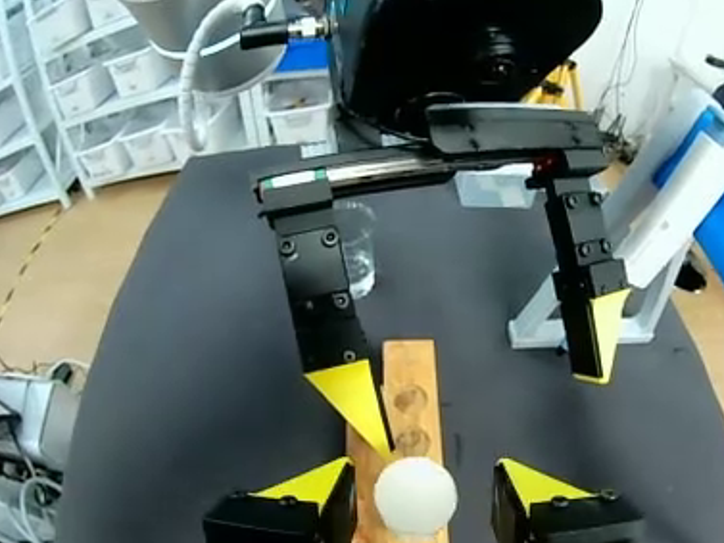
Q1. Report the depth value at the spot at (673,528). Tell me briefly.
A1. Estimated at 0.217 m.

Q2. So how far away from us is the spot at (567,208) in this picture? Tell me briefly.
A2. About 0.144 m.

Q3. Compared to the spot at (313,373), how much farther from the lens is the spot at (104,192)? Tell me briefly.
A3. 1.965 m farther.

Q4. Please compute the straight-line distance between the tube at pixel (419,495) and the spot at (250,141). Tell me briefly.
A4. 2.038 m

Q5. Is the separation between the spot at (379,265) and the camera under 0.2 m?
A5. nope

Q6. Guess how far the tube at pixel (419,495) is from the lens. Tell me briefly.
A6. I'd estimate 0.091 m.

